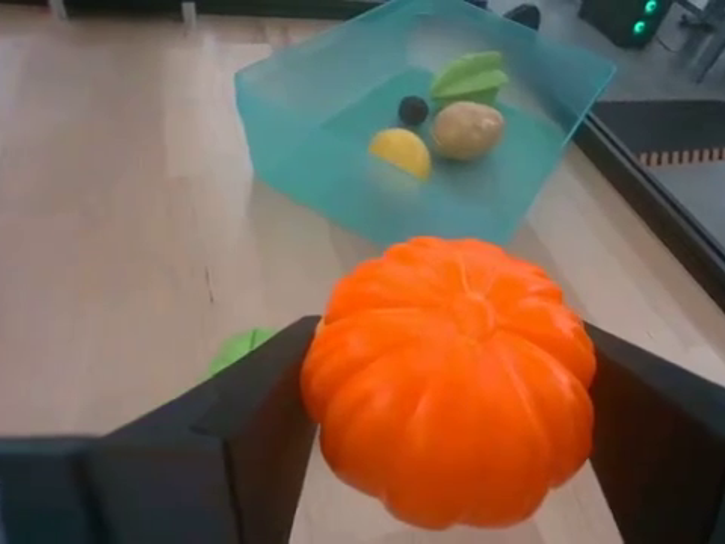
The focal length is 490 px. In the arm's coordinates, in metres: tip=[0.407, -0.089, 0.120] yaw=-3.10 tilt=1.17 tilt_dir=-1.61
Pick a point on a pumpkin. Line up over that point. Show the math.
Pumpkin: at (447, 377)
Going straight down, the gripper lands at: (438, 350)
Offset right in the picture ~ -0.006 m
Offset up in the picture ~ -0.023 m
Picture right, in the arm's axes = (cos(yaw), sin(yaw)) = (cos(-3.10), sin(-3.10)) = (-0.999, -0.042)
Picture up, in the arm's axes = (-sin(yaw), cos(yaw)) = (0.042, -0.999)
Move = offset right * picture right + offset up * picture up = -0.006 * (-0.999, -0.042) + (-0.023) * (0.042, -0.999) = (0.005, 0.023) m
New position = tip + move = (0.407, -0.089) + (0.005, 0.023) = (0.412, -0.066) m
Length of the move = sqrt(0.005**2 + 0.023**2) = 0.024 m
Lined up already (within 0.02 m)? 0.024 >= 0.02, so no
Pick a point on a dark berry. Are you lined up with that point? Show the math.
Dark berry: at (413, 111)
Going straight down, the gripper lands at: (438, 350)
Offset right in the picture ~ 0.023 m (as if seen from straight overhead; perspective puts the point's pixel left of the landing spot)
Offset up in the picture ~ 0.300 m
Picture right, in the arm's axes = (cos(yaw), sin(yaw)) = (cos(-3.10), sin(-3.10)) = (-0.999, -0.042)
Picture up, in the arm's axes = (-sin(yaw), cos(yaw)) = (0.042, -0.999)
Move = offset right * picture right + offset up * picture up = 0.023 * (-0.999, -0.042) + 0.300 * (0.042, -0.999) = (-0.010, -0.301) m
New position = tip + move = (0.407, -0.089) + (-0.010, -0.301) = (0.397, -0.390) m
Length of the move = sqrt((-0.010)**2 + (-0.301)**2) = 0.301 m
Lined up (within 0.02 m)? 0.301 >= 0.02, so no
